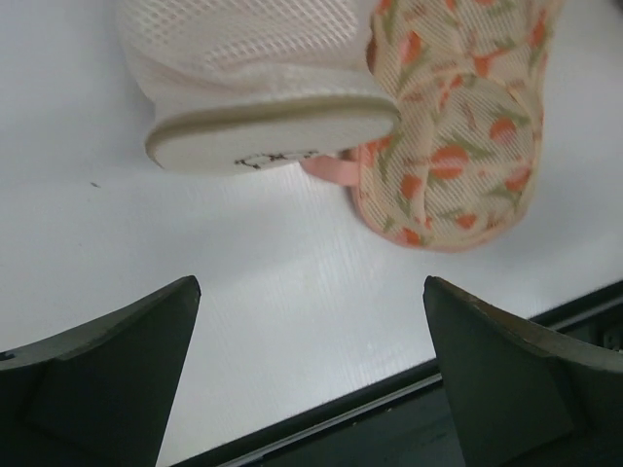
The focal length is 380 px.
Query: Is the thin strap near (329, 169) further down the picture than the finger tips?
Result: No.
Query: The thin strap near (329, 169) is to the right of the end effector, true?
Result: yes
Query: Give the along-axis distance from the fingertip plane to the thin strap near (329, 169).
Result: Estimated 0.163 m.
